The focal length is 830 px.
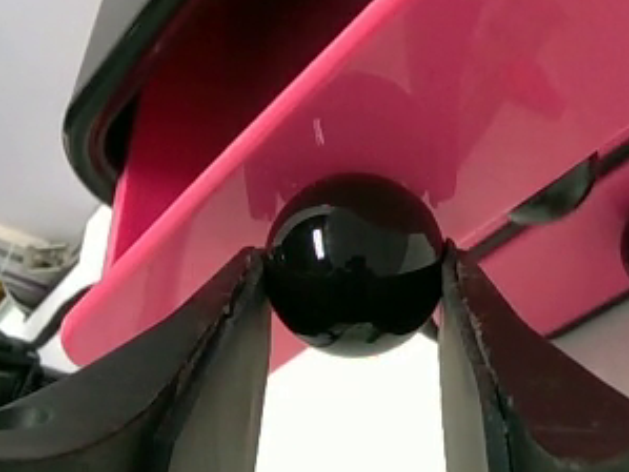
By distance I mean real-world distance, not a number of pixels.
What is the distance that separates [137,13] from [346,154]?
7.6 cm

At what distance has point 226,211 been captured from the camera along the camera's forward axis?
0.151 m

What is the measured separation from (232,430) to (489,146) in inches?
2.51

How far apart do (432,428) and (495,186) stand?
0.689 ft

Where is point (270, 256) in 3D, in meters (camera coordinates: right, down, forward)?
(-0.007, 0.003, 0.138)

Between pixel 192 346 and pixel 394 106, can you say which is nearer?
pixel 192 346

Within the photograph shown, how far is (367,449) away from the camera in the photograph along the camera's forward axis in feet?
1.207

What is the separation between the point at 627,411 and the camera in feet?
0.254

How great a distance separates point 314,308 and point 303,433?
0.295 m

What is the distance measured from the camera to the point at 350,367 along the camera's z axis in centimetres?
40.3

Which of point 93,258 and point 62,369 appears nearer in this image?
point 62,369

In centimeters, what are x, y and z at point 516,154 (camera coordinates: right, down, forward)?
(3.5, -1.4, 13.9)

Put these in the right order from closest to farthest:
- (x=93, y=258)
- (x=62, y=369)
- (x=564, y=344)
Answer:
(x=564, y=344)
(x=62, y=369)
(x=93, y=258)

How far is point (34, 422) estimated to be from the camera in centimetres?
7.6

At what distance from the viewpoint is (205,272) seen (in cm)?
16.6

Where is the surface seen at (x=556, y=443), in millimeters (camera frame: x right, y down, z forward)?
(20, 17, 68)

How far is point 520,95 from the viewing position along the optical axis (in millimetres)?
127

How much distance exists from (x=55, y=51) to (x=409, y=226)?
2.217 feet

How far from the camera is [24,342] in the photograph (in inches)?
22.90

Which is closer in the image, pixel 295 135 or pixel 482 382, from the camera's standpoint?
pixel 482 382

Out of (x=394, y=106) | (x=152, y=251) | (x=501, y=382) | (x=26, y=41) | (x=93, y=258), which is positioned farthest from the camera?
(x=93, y=258)

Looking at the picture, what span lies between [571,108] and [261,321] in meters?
0.059

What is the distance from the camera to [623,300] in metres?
0.276
